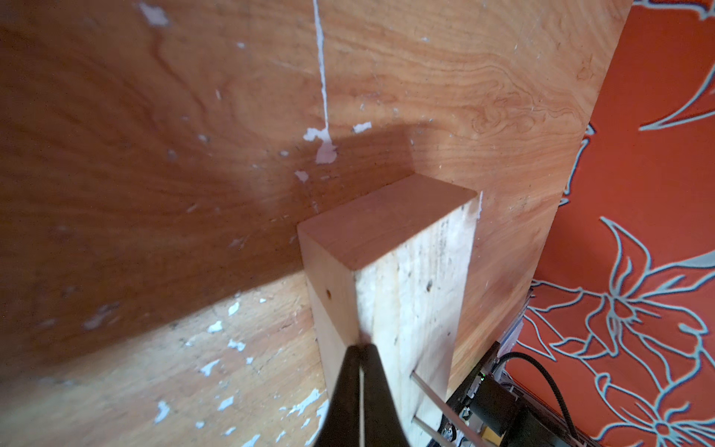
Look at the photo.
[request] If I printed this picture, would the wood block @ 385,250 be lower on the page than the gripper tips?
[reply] No
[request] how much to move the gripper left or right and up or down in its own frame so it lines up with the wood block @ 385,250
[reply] 0.8 centimeters to the right, then 4.0 centimeters up
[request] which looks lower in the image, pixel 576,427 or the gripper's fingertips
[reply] Pixel 576,427
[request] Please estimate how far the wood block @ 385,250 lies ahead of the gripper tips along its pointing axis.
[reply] Around 0.9 centimeters
